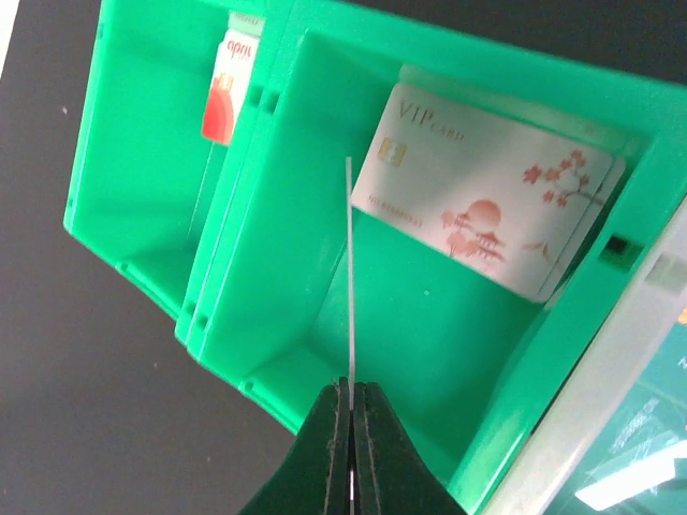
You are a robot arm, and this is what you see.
Q1. Would a 2cm slot accommodate the card at pixel (476, 182) widthwise? Write 1 for yes and 0 for no.
A1. 0

